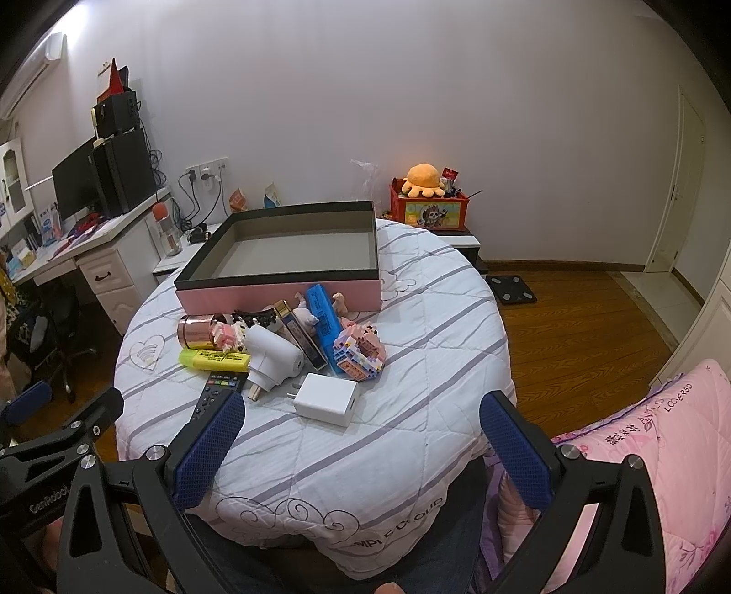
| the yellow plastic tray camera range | Yellow plastic tray not found. |
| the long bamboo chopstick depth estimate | No long bamboo chopstick in this image. |
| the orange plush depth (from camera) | 43 in. |
